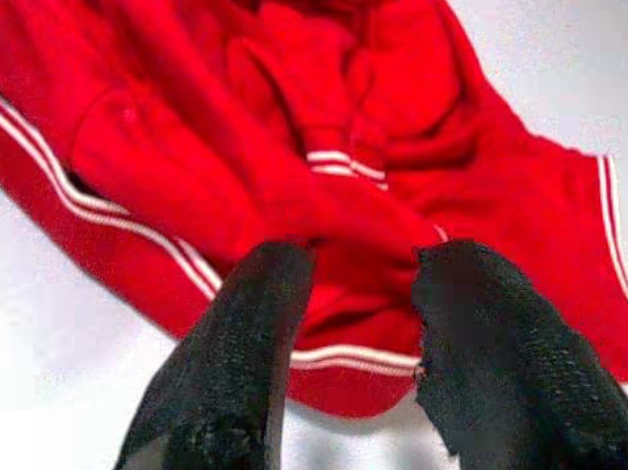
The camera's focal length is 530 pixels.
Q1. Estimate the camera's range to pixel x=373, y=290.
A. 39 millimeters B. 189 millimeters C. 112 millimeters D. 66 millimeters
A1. B

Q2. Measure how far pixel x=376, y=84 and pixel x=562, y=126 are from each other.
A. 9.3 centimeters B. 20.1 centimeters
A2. B

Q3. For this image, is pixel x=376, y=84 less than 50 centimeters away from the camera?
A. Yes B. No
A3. A

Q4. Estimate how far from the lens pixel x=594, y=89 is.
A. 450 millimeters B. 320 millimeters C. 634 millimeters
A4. A

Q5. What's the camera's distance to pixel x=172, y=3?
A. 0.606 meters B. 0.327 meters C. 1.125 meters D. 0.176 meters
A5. D

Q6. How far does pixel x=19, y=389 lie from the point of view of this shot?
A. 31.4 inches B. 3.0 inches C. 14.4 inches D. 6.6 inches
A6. D

